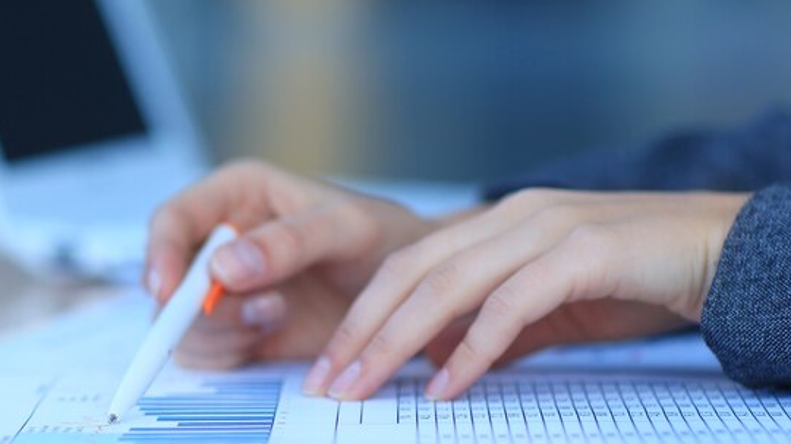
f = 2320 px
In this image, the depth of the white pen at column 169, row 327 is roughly 1000mm.
